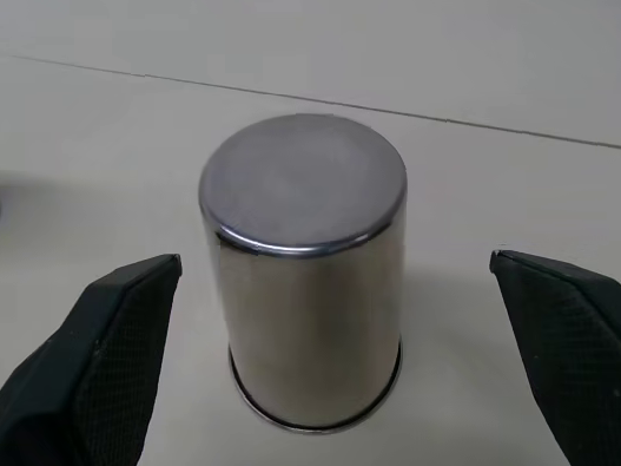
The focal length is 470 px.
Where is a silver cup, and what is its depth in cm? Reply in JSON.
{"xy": [302, 191], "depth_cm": 10.1}
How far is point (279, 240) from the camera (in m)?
0.093
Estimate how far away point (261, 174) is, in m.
0.105
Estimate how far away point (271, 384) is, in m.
0.126
